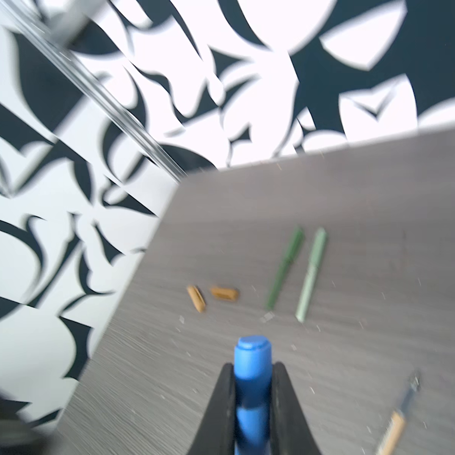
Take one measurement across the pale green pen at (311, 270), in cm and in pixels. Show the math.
Real size ≈ 14.1 cm
Opposite edges: (298, 320), (323, 228)
Size in pixels = sqrt((323 - 298)^2 + (320 - 228)^2) = 95 px
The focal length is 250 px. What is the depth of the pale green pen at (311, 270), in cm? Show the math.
Depth = focal length * real size / size in pixels = 250 * 14.1 / 95 = 37.1 cm
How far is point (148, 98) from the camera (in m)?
0.626
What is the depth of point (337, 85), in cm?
45.2
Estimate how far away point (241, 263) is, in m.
0.488
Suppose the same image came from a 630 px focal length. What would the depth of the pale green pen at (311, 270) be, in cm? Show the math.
Depth = focal length * real size / size in pixels = 630 * 14.1 / 95 = 93.5 cm
